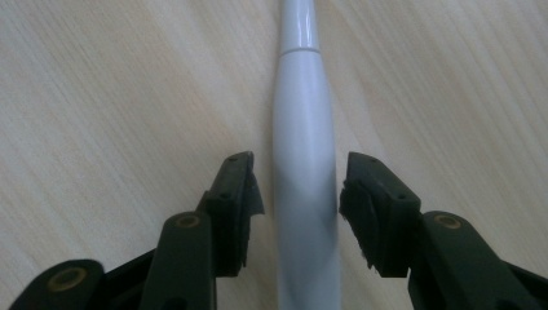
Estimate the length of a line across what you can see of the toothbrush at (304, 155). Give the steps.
Actual size ≈ 2.1 cm
Endpoints: (275, 156), (334, 154)
Size in pixels = √((334 − 275)² + (156 − 154)²) = 59 px
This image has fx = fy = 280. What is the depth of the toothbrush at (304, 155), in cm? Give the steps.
Distance from the camera = focal length × actual size ÷ size in pixels = 280 × 2.1 ÷ 59 = 10.0 cm
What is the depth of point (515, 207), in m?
0.140
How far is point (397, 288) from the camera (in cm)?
13.4
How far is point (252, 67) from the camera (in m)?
0.125
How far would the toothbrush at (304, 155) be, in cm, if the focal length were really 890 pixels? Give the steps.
Distance from the camera = focal length × actual size ÷ size in pixels = 890 × 2.1 ÷ 59 = 31.7 cm
